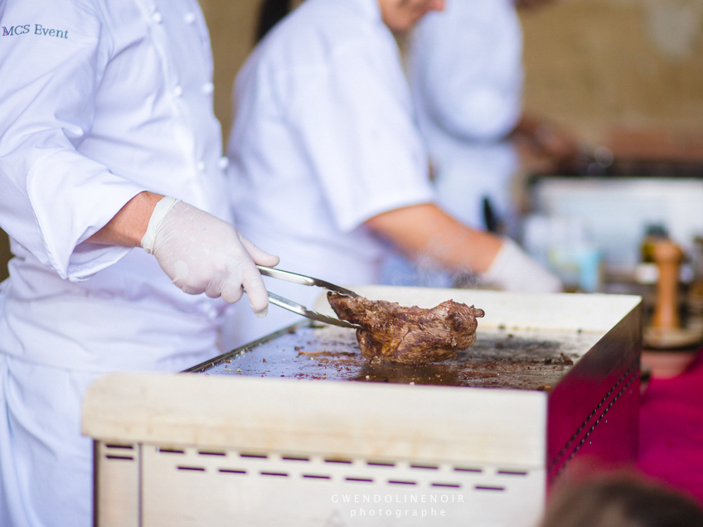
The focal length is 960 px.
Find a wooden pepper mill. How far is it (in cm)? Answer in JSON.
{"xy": [666, 284], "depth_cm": 193.0}
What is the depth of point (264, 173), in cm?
176.4
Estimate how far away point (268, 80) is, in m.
1.715
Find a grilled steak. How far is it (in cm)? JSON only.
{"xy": [408, 328], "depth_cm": 119.3}
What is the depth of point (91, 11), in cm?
121.4
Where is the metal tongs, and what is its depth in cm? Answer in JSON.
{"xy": [299, 307], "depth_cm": 119.9}
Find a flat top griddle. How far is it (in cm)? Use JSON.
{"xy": [464, 371], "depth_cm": 115.7}
